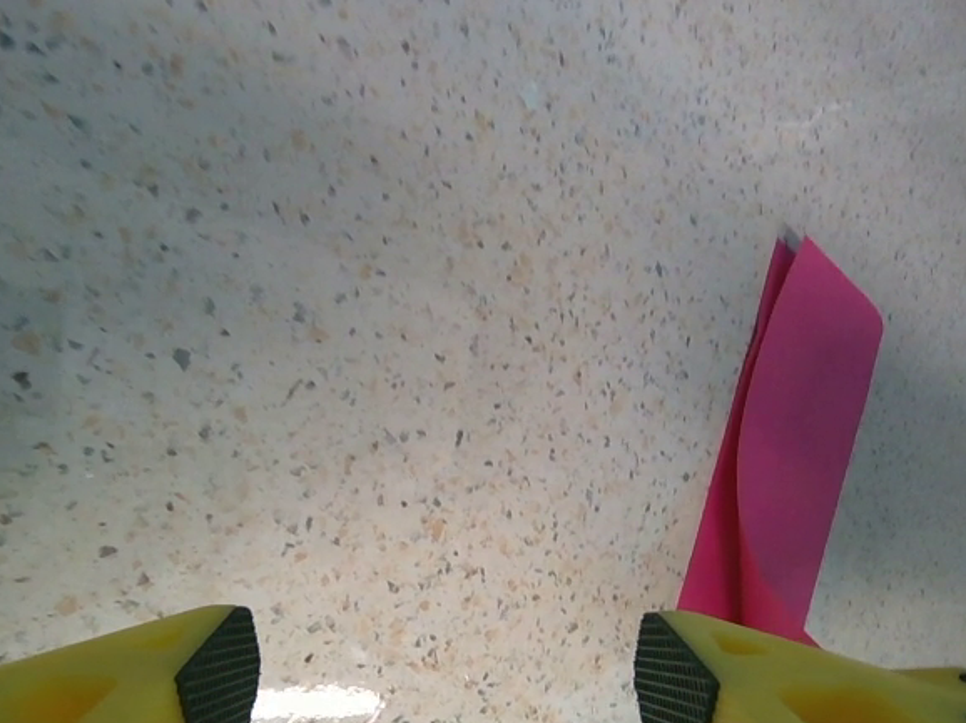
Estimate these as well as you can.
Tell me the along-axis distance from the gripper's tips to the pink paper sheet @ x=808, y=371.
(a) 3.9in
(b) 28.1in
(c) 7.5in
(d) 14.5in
c
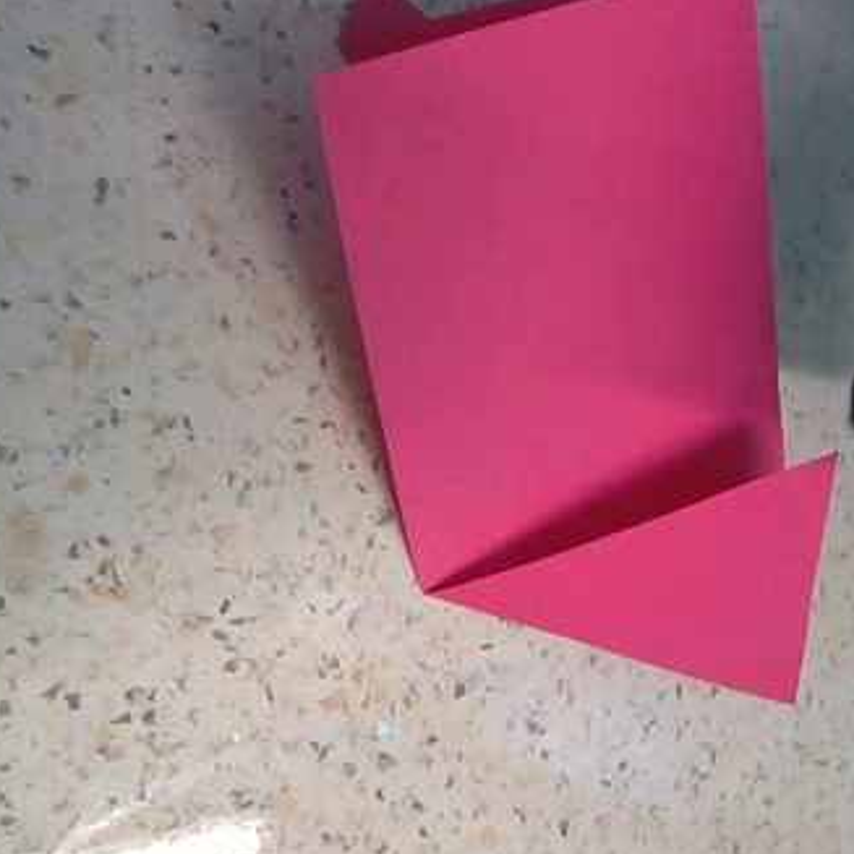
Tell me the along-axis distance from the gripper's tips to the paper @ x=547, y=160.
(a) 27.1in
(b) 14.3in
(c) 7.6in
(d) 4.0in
d
